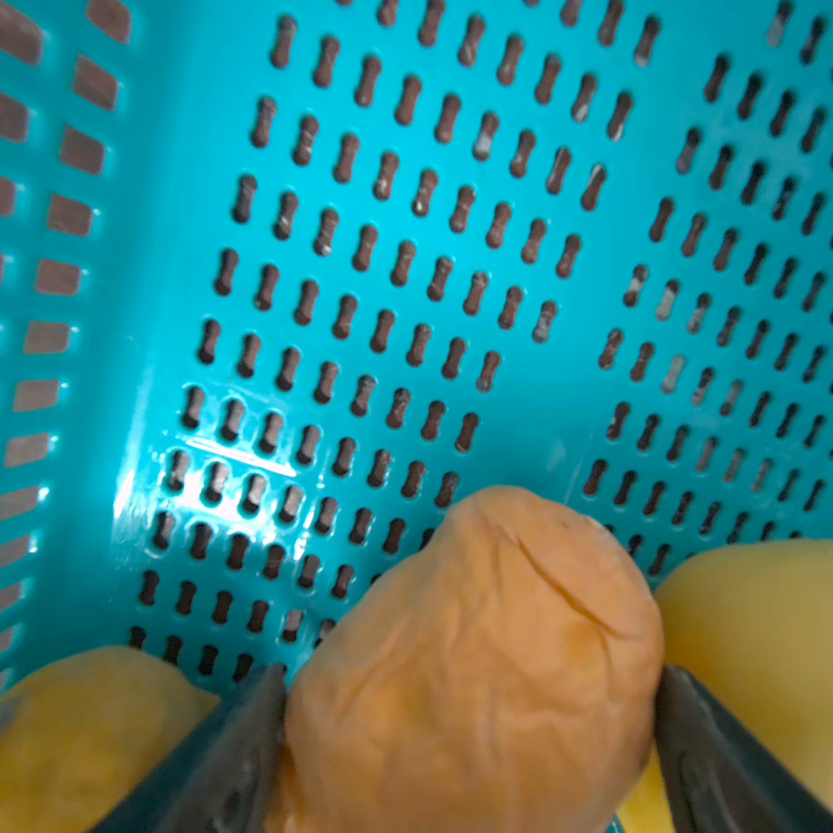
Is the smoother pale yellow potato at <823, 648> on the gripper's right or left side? Right!
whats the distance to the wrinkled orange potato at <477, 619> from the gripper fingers About 0.026 m straight-line.
